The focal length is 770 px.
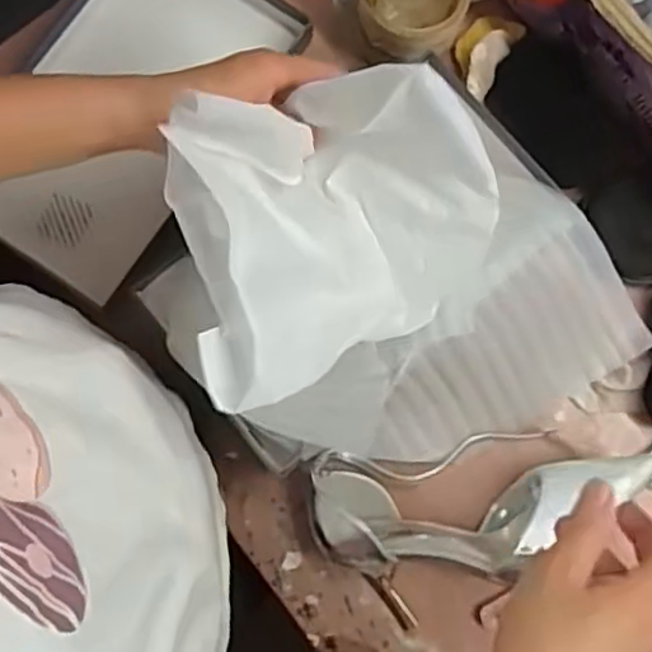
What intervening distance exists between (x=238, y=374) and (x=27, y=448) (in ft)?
0.37

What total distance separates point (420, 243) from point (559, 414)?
0.810 feet

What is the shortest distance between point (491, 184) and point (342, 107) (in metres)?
0.10

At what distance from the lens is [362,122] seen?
1.420ft

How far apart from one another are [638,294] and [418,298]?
25.5 cm

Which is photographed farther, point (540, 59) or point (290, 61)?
point (540, 59)

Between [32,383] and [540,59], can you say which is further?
[540,59]

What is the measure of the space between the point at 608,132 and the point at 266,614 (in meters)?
0.94

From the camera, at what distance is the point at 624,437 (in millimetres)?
644

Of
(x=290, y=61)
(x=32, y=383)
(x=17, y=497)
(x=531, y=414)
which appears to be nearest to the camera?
(x=17, y=497)

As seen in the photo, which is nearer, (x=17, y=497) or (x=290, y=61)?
(x=17, y=497)

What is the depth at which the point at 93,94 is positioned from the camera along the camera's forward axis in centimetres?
42.0

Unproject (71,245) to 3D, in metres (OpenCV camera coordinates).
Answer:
(-0.215, -0.069, 0.644)

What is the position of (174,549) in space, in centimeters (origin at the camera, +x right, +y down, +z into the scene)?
(-7.8, 11.3, 41.2)

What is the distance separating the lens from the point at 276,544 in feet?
2.07

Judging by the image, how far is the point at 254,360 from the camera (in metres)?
0.41

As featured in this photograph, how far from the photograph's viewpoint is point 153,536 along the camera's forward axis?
1.284 ft

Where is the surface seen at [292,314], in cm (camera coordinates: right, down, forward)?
(-1.8, -0.8, 42.4)

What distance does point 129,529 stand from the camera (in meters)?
0.37

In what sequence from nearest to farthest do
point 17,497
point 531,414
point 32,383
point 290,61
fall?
point 17,497 < point 32,383 < point 290,61 < point 531,414

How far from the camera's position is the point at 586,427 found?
0.65 m

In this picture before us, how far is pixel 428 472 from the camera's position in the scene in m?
0.62

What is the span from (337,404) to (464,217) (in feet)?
0.53
